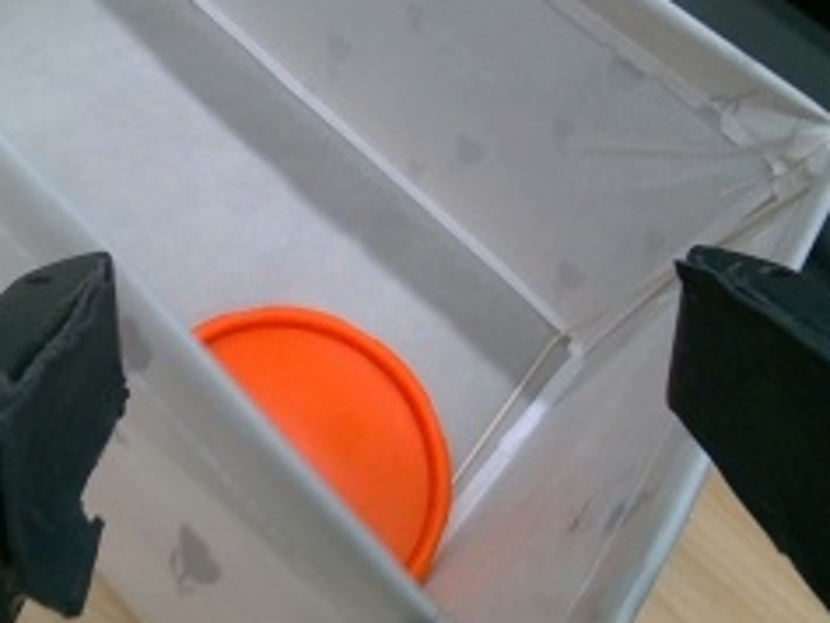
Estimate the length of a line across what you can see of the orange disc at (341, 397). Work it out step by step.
Actual span: about 12.8 cm
Edges: (260, 310), (446, 510)
Span in the image = sqrt((446 - 260)^2 + (510 - 310)^2) = 273 px
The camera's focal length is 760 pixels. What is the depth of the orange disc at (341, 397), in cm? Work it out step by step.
Depth = focal length * actual span / span in the image = 760 * 12.8 / 273 = 35.6 cm
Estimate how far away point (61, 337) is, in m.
0.077
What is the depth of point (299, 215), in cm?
44.6
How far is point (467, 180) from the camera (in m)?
0.453
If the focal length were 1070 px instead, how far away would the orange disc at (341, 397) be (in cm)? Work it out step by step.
Depth = focal length * actual span / span in the image = 1070 * 12.8 / 273 = 50.2 cm
